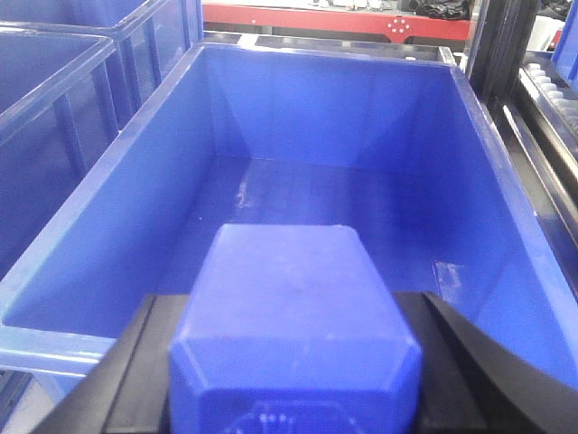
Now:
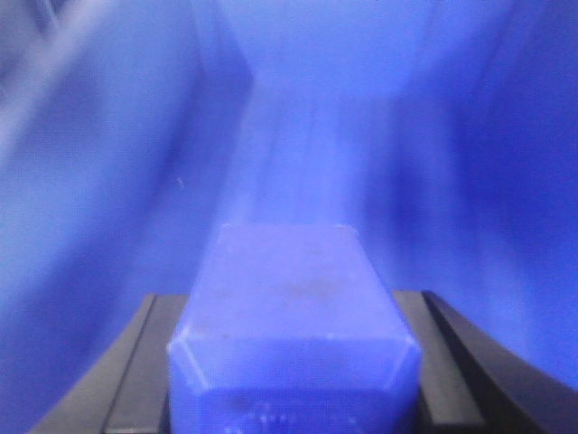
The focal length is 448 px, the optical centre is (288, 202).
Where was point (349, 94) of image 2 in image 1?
[318, 166]
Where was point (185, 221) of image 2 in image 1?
[203, 241]
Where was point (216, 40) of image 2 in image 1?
[225, 130]
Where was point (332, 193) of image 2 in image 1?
[307, 225]
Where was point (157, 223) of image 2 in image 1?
[184, 242]
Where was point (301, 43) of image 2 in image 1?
[283, 131]
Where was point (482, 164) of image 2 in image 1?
[412, 207]
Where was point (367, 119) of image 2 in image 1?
[331, 181]
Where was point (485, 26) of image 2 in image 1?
[403, 118]
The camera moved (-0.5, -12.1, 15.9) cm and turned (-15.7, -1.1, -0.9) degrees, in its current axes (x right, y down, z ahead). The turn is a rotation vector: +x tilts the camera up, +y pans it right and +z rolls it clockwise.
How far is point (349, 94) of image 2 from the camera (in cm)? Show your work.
Match in image 1: (318, 166)
Lens distortion: small
Corrected for the turn = (318, 166) rotated by (15.7, 1.1, 0.9) degrees = (330, 37)
Shift in y = 37 - 94 = -57 px
Pixels from centre = 37 - 202 = -165 px
Depth = (focal length * move down - pixels from centre * move ahead) / shift = (448 * (-12.1) - (-165) * 15.9) / (-57) = (-5420.8 - (-2623.5)) / (-57) = -2797.3 / (-57) = 49.1 cm
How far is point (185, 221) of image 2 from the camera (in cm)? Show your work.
Match in image 1: (203, 241)
Lens distortion: small
Corrected for the turn = (203, 241) rotated by (15.7, 1.1, 0.9) degrees = (211, 116)
Shift in y = 116 - 221 = -105 px
Pixels from centre = 116 - 202 = -86 px
Depth = (focal length * move down - pixels from centre * move ahead) / shift = (448 * (-12.1) - (-86) * 15.9) / (-105) = (-5420.8 - (-1367.4)) / (-105) = -4053.4 / (-105) = 38.6 cm
